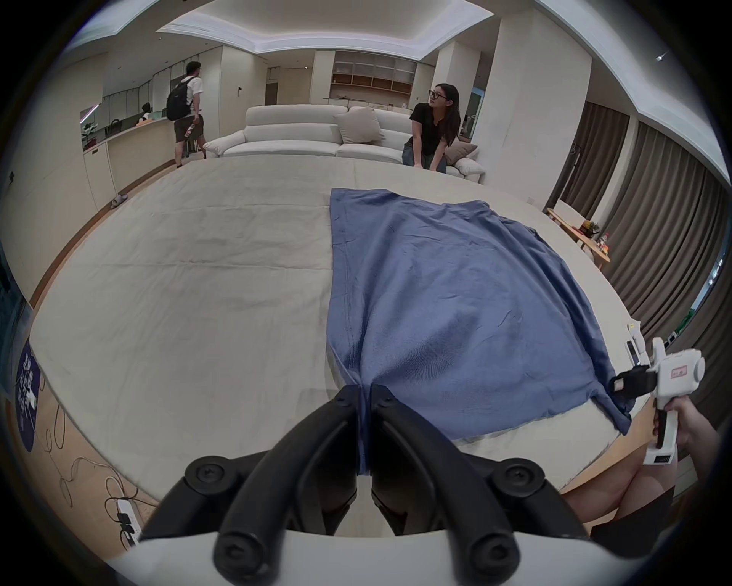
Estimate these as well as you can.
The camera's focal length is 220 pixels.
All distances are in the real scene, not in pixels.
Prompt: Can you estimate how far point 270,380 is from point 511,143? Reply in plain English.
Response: Taking depth into account, point 511,143 and point 270,380 are 2181 mm apart.

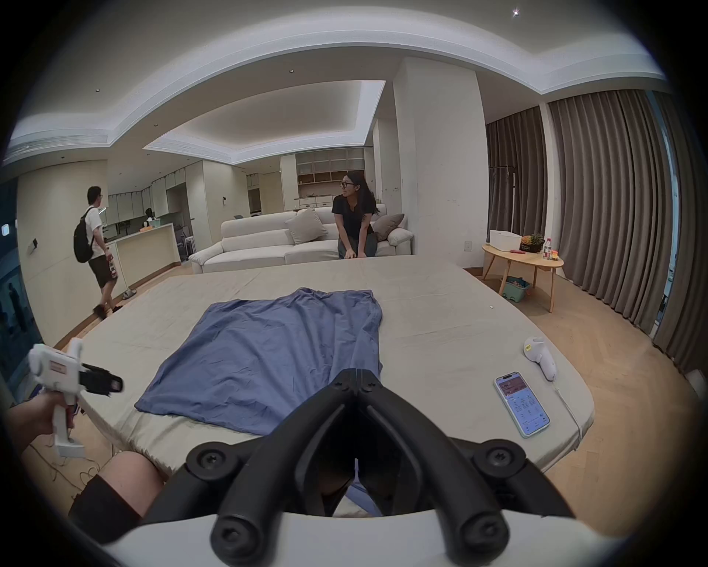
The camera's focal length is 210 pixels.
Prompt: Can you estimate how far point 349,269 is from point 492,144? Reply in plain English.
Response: Taking depth into account, point 492,144 and point 349,269 are 3967 mm apart.

